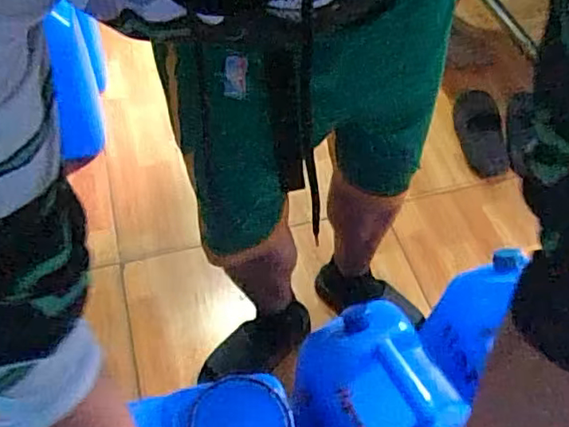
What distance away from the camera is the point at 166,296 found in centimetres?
117.1

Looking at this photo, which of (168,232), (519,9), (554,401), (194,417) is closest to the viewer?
(554,401)

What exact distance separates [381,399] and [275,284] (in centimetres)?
38.4

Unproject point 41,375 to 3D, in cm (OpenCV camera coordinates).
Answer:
(-15.2, 10.1, 36.6)

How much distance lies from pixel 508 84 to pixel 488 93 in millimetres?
59

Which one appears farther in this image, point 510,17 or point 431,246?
point 510,17

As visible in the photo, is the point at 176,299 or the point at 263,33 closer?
the point at 263,33

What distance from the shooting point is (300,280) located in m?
1.210

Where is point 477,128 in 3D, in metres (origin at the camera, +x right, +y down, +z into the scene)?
(0.496, -0.218, 1.504)

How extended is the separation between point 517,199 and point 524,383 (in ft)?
3.542

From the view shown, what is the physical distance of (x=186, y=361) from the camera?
43.59 inches

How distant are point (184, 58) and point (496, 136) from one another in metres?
1.081

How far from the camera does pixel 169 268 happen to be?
1201 millimetres

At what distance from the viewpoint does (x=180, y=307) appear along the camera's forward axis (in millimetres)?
1168

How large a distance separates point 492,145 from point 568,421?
3.974ft

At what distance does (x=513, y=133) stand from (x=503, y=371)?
3.980 feet

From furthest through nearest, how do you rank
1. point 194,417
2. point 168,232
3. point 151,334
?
1. point 168,232
2. point 151,334
3. point 194,417

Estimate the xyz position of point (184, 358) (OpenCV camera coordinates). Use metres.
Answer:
(-0.189, 0.275, 1.109)

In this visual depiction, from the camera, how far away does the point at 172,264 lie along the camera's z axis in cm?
120.8

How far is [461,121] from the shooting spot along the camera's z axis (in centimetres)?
151.8

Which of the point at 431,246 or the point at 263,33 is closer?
the point at 263,33

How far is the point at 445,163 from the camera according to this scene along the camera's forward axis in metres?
1.430

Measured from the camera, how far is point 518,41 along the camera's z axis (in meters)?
1.592
